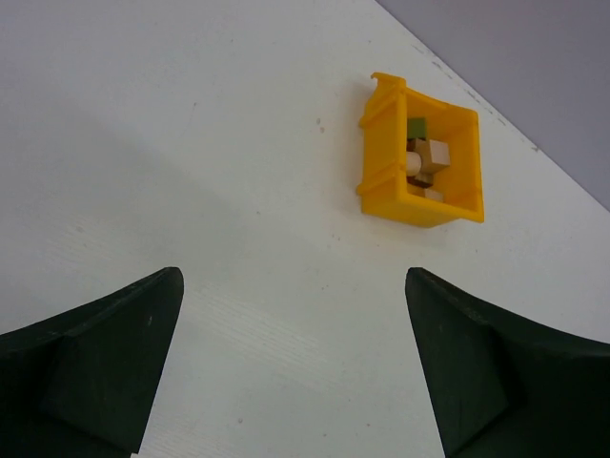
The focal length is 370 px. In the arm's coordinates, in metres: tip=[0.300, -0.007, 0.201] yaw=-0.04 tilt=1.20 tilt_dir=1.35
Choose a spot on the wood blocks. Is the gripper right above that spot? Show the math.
Wood blocks: pixel (426, 157)
Spot straight below the gripper: (199, 326)
Gap right in the image ≈ 0.235 m
Gap up in the image ≈ 0.197 m
Image right, in the arm's axes = (cos(yaw), sin(yaw)) = (cos(-0.04), sin(-0.04)) = (0.999, -0.040)
Image up, in the arm's axes = (-sin(yaw), cos(yaw)) = (0.040, 0.999)
Move = gap right × image right + gap up × image up = 0.235 × (0.999, -0.040) + 0.197 × (0.040, 0.999) = (0.243, 0.187) m
New position = tip + move = (0.300, -0.007) + (0.243, 0.187) = (0.543, 0.180) m
Distance to move = √(0.243² + 0.187²) = 0.307 m
Lined up (within 0.02 m)? 0.307 ≥ 0.02, so no
